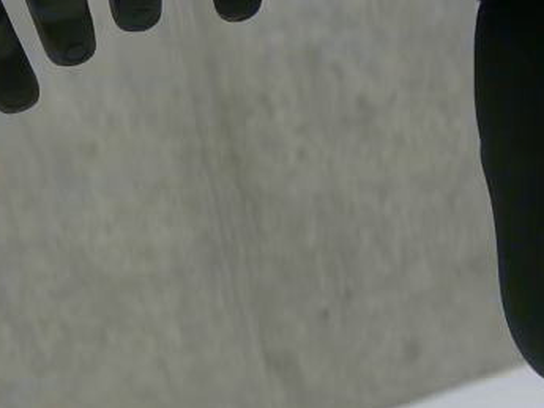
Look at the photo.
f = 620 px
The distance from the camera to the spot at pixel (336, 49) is 77.8 cm.
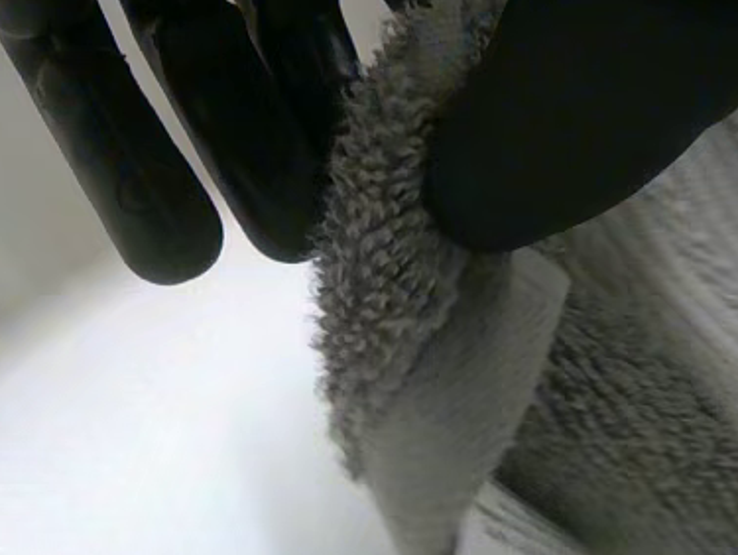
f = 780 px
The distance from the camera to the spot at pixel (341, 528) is 30.4 cm.
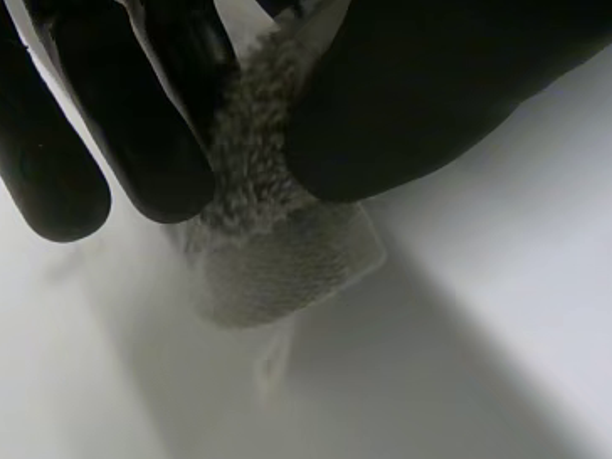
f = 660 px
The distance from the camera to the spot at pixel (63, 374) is 24.7 cm.
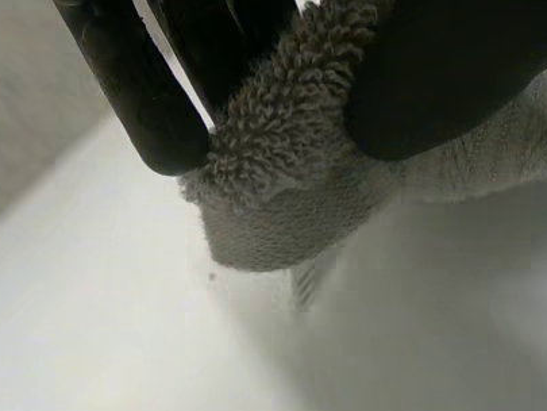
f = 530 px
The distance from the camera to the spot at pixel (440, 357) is 29.1 cm.
